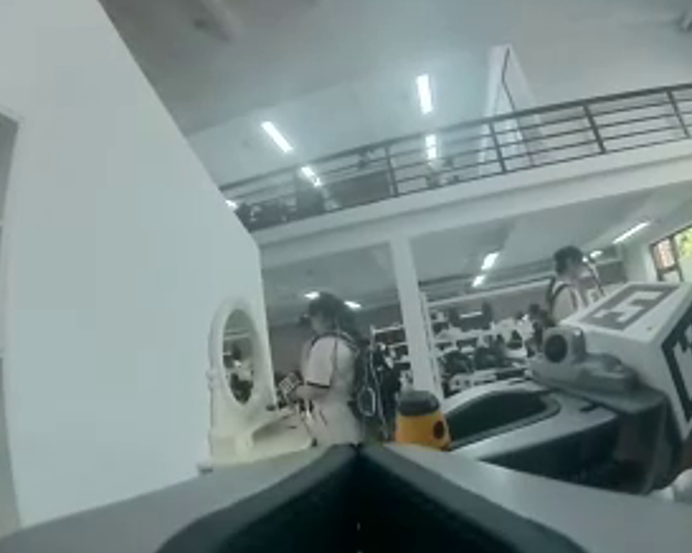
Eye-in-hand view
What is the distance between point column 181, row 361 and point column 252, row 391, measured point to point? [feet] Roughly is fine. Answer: Close to 3 feet.
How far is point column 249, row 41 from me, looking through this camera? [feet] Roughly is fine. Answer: I'd estimate 17 feet.
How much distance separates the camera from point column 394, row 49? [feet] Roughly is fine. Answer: Roughly 18 feet from the viewpoint.
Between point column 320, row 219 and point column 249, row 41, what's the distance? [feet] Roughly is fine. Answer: My estimate is 10 feet.
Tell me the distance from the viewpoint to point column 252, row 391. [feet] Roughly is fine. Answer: I'd say 9 feet.
